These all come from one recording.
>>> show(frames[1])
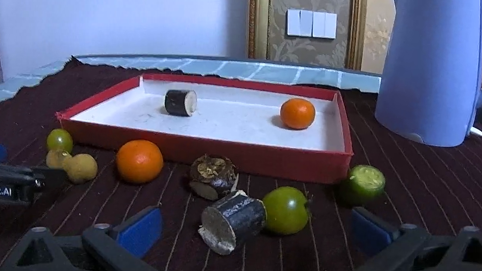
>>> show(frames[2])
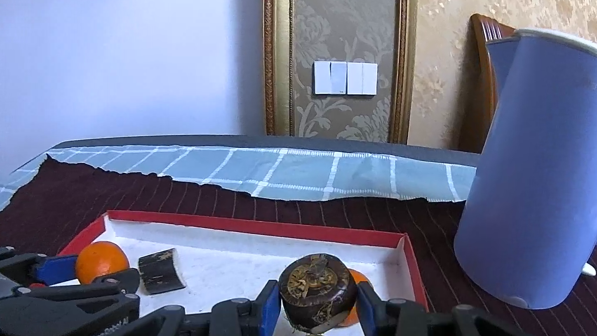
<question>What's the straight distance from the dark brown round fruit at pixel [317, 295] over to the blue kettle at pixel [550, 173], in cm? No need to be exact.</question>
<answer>19 cm</answer>
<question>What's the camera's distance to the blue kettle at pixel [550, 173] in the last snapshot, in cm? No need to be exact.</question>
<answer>18 cm</answer>
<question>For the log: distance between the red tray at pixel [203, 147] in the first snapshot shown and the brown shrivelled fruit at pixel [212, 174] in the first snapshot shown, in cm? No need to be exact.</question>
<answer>3 cm</answer>
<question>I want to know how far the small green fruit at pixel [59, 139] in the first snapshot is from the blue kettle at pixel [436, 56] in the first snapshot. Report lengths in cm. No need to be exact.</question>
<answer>44 cm</answer>
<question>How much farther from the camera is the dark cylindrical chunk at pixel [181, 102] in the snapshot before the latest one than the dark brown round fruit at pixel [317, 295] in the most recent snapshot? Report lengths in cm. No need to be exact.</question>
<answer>23 cm</answer>
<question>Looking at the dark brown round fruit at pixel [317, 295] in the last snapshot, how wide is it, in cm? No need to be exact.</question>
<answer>3 cm</answer>
